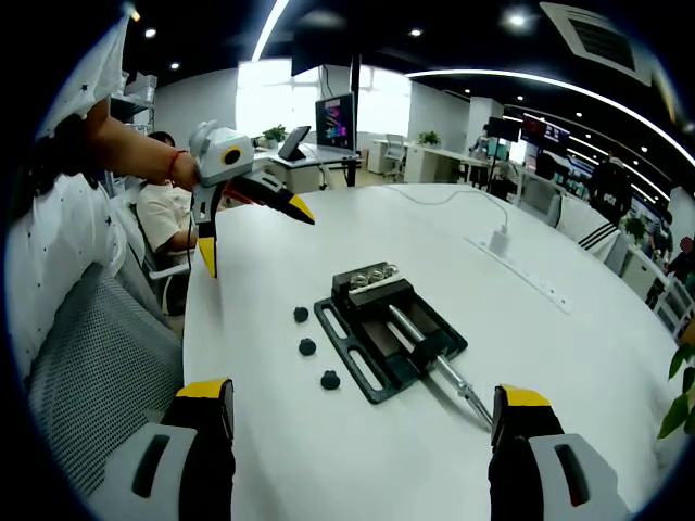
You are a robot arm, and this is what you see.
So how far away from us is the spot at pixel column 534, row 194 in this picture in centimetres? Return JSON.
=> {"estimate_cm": 141.2}
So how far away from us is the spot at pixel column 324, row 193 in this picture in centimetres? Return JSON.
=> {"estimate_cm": 69.6}
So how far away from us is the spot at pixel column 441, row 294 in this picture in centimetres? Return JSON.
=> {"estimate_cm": 32.8}
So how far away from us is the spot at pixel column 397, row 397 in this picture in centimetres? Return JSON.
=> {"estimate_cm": 19.9}
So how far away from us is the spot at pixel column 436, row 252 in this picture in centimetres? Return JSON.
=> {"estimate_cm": 43.2}
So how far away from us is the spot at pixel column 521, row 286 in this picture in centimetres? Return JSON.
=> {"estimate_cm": 35.8}
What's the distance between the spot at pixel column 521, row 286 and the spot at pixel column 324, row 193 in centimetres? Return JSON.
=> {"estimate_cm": 60.6}
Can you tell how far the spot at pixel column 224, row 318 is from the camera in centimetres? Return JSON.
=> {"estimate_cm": 26.2}
